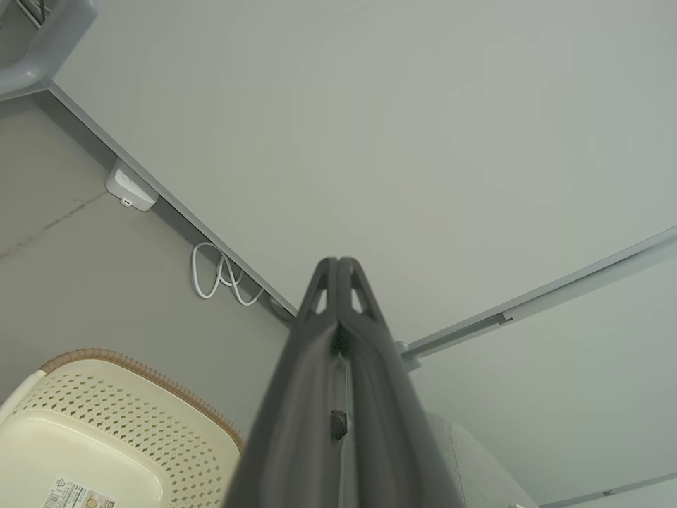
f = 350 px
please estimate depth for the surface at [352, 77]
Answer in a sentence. Seen from the camera, the surface at [352, 77] lies at a depth of 0.570 meters.
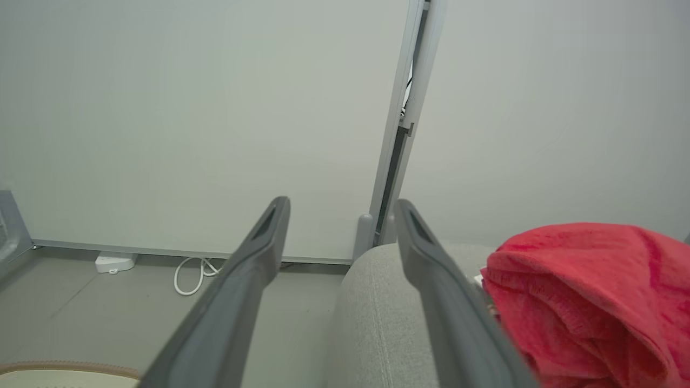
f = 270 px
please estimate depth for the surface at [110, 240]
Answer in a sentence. Seen from the camera, the surface at [110, 240] lies at a depth of 0.715 meters.
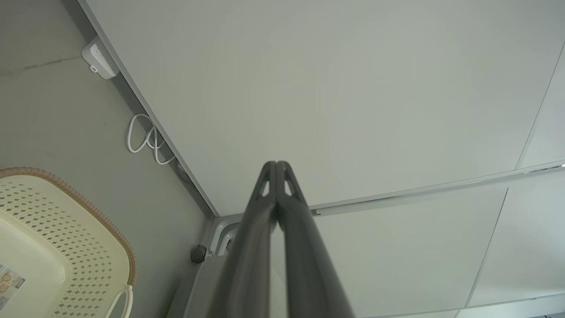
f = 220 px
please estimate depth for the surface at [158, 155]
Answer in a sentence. Seen from the camera, the surface at [158, 155] lies at a depth of 0.765 meters.
